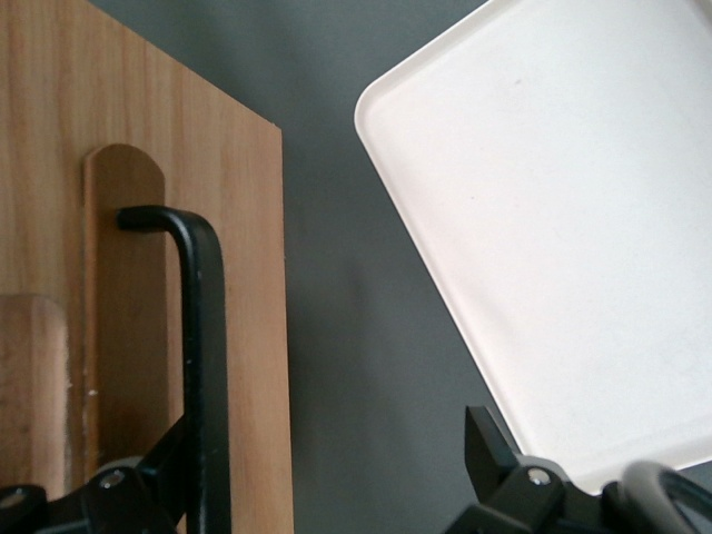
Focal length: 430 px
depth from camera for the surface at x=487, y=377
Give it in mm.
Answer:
357
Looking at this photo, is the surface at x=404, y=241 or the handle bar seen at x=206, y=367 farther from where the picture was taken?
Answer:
surface at x=404, y=241
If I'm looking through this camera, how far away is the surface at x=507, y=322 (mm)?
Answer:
353
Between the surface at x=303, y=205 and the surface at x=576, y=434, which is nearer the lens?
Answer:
surface at x=576, y=434
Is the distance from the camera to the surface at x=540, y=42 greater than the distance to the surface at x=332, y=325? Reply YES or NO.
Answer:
NO
